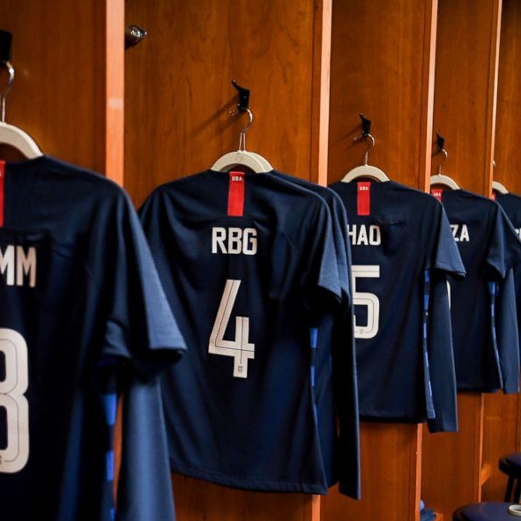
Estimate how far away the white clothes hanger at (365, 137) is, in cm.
256.2
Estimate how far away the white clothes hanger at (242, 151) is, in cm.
192.5
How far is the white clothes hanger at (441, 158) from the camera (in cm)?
330.9
